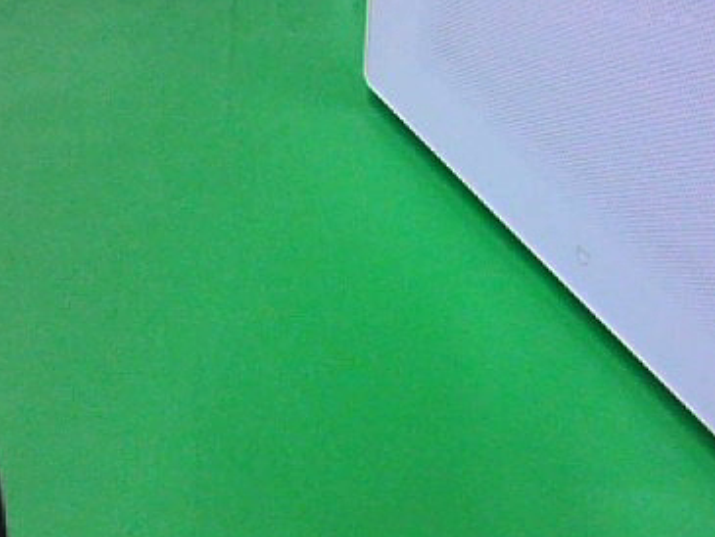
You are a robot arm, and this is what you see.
32 cm — is the green cloth desk at 167,314 closer than that to the camera?
1) No
2) Yes
Answer: 1)
100 cm — is point 361,61 closer than that to the camera?
1) No
2) Yes
Answer: 2)
30 cm — is point 98,381 closer than that to the camera?
1) Yes
2) No
Answer: 2)
88 cm — is point 682,318 closer than that to the camera?
1) Yes
2) No
Answer: 1)
96 cm — is point 702,512 closer than that to the camera?
1) No
2) Yes
Answer: 2)
100 cm — is point 249,49 closer than that to the camera?
1) Yes
2) No
Answer: 1)
Can you tell how far point 44,406 is from the camera?
1) 68.7 cm
2) 42.3 cm
Answer: 2)
Check whether the distance from the camera to point 104,183 exceeds 20 cm.
1) No
2) Yes
Answer: 2)
